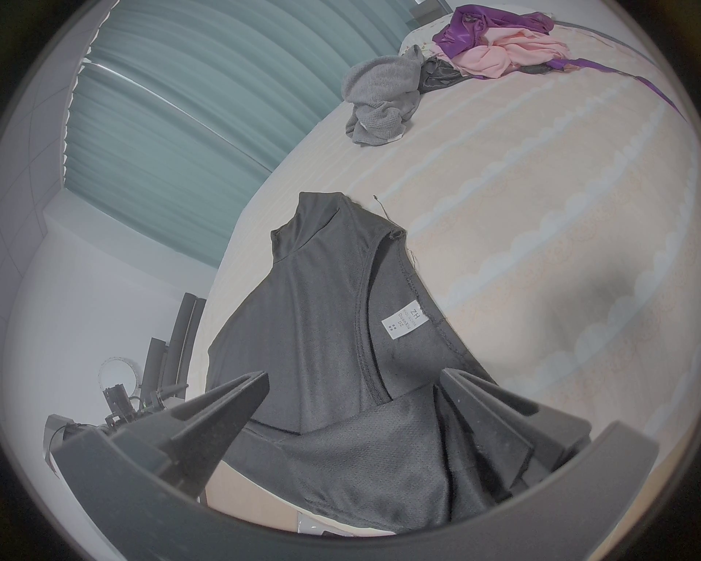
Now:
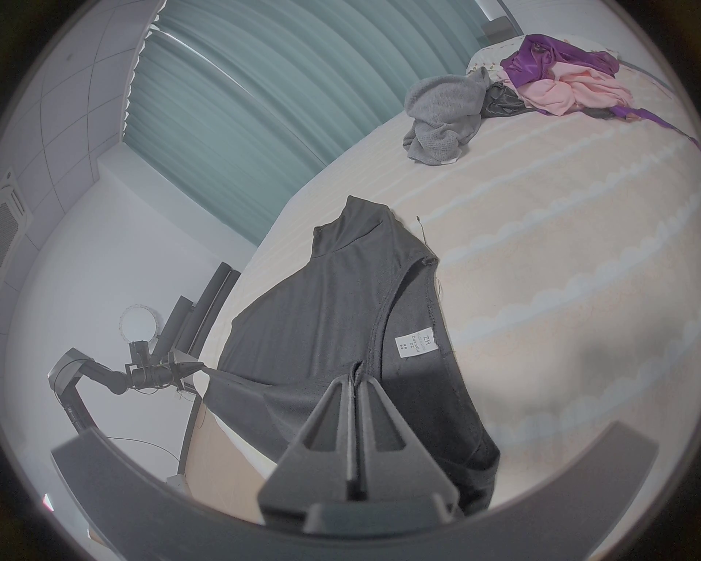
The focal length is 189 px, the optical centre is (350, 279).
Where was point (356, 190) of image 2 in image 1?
[306, 186]
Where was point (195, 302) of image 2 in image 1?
[168, 341]
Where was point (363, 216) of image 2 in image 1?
[318, 209]
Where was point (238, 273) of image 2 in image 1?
[203, 300]
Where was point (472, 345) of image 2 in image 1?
[463, 306]
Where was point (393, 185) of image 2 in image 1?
[343, 172]
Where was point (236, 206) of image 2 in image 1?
[187, 231]
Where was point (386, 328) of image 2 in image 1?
[368, 313]
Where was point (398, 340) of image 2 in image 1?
[384, 322]
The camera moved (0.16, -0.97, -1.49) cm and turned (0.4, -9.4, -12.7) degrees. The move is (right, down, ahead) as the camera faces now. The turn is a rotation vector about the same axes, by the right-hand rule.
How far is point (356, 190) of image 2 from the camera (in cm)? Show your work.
Same point in image 1: (306, 186)
Lens distortion: too large to triangulate
Depth ~ 46.0 cm
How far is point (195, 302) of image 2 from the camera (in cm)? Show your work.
Same point in image 1: (168, 341)
Lens distortion: too large to triangulate
Depth ~ 183.9 cm
